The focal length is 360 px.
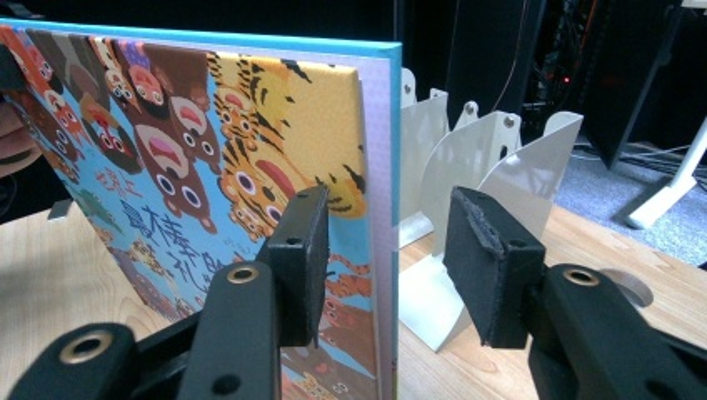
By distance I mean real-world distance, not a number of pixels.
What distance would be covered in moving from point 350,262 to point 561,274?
0.223ft

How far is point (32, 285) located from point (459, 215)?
47.7 centimetres

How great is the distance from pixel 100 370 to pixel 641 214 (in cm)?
173.3

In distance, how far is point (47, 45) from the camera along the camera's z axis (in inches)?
6.59

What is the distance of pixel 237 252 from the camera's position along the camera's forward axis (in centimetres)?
18.2

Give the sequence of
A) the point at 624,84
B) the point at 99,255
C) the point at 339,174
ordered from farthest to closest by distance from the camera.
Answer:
the point at 624,84, the point at 99,255, the point at 339,174

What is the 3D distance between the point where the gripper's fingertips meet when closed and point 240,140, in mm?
57

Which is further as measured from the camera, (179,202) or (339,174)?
(179,202)

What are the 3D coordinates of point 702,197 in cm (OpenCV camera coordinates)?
(142.3, -0.8, 146.6)

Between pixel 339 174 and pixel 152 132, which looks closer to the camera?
pixel 339 174

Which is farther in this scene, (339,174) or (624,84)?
(624,84)

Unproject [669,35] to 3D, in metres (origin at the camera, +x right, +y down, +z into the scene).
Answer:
(1.052, -0.545, 1.199)

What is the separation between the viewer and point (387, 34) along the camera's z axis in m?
1.481

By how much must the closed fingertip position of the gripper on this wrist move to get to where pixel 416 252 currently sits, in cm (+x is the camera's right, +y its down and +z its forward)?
(6.1, 5.2, 28.8)

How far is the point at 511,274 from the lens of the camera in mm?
72

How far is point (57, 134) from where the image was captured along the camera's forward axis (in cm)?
22.7

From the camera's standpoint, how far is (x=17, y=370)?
30.3cm

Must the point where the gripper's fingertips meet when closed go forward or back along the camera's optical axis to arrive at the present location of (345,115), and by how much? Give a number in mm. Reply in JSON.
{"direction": "back", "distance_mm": 27}

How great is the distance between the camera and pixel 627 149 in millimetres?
1643

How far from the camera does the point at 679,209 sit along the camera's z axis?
1413mm

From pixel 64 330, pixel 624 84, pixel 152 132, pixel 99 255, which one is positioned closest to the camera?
pixel 152 132

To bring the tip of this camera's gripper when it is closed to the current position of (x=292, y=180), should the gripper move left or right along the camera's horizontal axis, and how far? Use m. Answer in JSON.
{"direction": "left", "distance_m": 0.028}

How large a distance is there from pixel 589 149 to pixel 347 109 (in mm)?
2125

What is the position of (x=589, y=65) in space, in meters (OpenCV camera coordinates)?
(1.148, -0.650, 1.745)

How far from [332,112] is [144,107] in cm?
11.8

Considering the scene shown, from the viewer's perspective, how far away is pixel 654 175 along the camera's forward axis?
63.73 inches

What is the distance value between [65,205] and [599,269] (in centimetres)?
67.7
